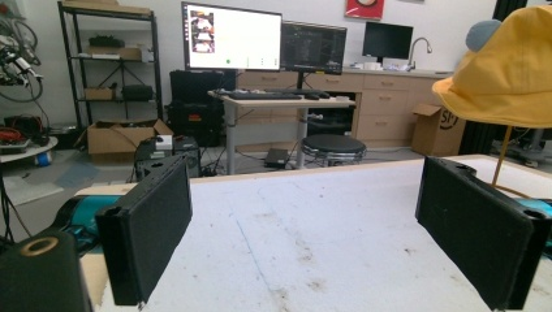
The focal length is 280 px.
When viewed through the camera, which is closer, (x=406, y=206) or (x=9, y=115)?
(x=406, y=206)

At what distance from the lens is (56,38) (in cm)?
250.9

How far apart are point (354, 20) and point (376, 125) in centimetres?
125.0

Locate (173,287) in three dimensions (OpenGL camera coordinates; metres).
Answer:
(-0.090, -0.117, -0.248)

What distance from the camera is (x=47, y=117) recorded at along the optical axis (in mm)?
2627

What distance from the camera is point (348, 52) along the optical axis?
3300 millimetres

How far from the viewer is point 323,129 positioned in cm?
294.5

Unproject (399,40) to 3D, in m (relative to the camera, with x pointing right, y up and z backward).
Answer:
(1.404, 1.320, -3.216)

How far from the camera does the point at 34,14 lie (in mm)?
2434

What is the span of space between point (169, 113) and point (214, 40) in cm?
126.3

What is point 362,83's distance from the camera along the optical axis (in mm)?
2907

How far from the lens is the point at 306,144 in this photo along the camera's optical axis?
1353 millimetres

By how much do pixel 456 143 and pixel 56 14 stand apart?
13.235 feet

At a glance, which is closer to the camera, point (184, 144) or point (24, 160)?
point (184, 144)

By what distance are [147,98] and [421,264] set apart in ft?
9.298

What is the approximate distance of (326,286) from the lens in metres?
0.259

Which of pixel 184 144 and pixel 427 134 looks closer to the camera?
pixel 184 144
